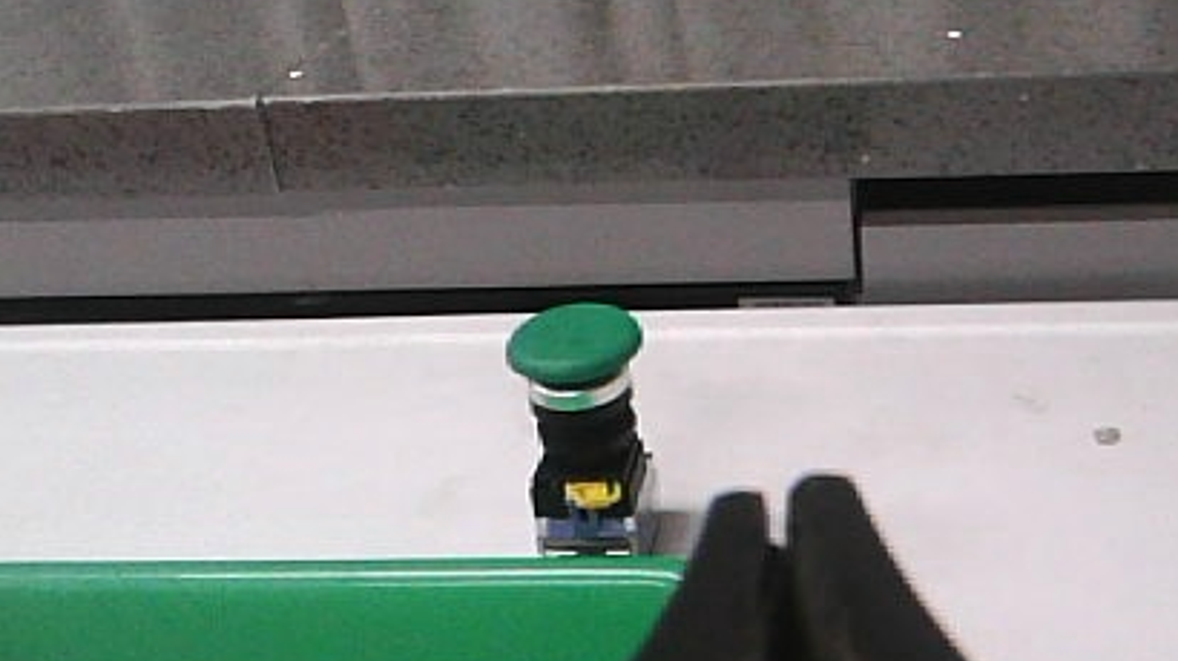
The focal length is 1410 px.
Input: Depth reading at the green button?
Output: The camera is 39.4 cm from the green button.
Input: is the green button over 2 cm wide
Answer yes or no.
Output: Yes
